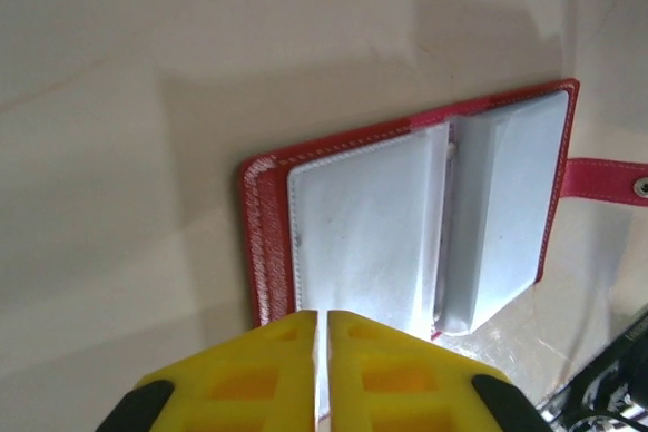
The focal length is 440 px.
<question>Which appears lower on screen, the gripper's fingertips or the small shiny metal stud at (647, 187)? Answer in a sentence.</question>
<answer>The gripper's fingertips are lower in the image.</answer>
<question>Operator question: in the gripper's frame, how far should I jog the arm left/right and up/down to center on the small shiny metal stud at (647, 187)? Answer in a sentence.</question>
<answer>In the tool frame, pointing the fingers straight at the small shiny metal stud at (647, 187) calls for a shift of 0.150 m right and 0.022 m down.</answer>
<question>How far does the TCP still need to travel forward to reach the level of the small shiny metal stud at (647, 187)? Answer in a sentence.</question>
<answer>Along where the gripper points, the separation between its tips and the small shiny metal stud at (647, 187) is 0.108 m.</answer>
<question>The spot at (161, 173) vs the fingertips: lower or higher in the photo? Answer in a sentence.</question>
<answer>In the photo, the spot at (161, 173) appears higher than the fingertips.</answer>
